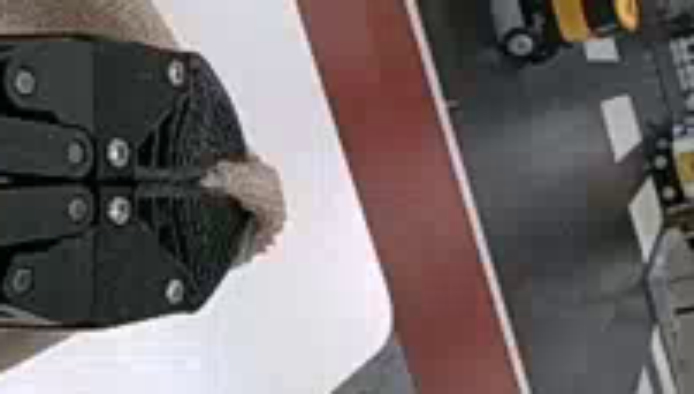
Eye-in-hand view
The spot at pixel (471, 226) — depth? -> 3.06 meters
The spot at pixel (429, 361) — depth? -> 2.47 meters
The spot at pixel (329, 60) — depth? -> 2.38 meters
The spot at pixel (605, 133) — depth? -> 6.31 meters
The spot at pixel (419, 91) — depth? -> 2.94 meters
